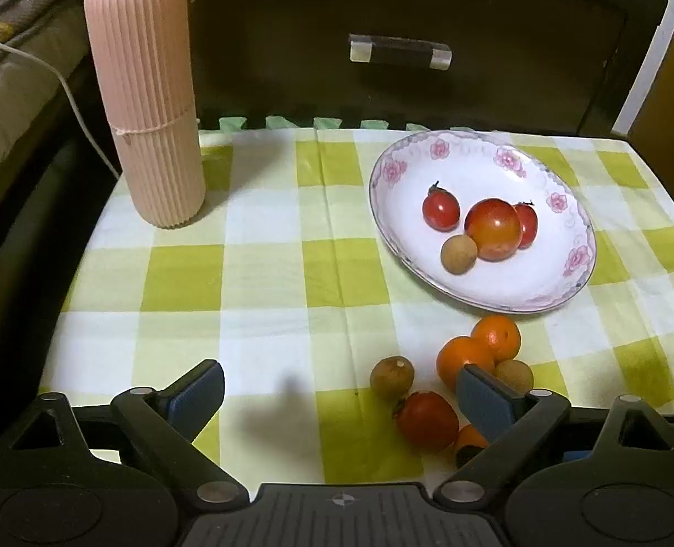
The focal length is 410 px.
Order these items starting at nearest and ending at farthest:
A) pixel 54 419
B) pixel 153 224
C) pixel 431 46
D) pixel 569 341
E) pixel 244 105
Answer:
pixel 54 419 → pixel 569 341 → pixel 153 224 → pixel 431 46 → pixel 244 105

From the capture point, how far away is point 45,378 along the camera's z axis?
207mm

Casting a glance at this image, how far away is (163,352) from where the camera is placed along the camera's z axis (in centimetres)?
23.2

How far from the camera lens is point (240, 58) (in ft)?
1.070

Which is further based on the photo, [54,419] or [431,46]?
[431,46]

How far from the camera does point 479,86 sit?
356mm

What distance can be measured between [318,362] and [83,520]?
19.7 centimetres

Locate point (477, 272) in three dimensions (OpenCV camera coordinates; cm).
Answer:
(9.9, 0.0, 28.2)

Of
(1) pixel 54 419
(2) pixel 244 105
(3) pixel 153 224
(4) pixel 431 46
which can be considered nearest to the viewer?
(1) pixel 54 419

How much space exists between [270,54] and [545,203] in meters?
0.271

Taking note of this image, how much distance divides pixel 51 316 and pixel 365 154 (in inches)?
11.18

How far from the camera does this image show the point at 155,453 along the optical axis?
2.78 inches

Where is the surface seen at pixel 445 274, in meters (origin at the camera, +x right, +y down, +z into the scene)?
(0.073, 0.000, 0.276)

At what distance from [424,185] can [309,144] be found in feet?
0.355

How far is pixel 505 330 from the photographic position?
0.237m

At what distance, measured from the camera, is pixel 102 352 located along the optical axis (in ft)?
0.742

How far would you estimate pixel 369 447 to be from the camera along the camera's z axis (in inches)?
8.39

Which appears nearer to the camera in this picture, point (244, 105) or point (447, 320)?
point (447, 320)

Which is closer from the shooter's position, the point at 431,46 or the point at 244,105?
the point at 431,46

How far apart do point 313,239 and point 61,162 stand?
0.220m

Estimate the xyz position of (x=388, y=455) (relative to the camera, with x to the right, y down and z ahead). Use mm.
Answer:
(28, 100, 211)

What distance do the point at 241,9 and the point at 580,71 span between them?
1.086ft

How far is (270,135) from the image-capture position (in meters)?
0.359
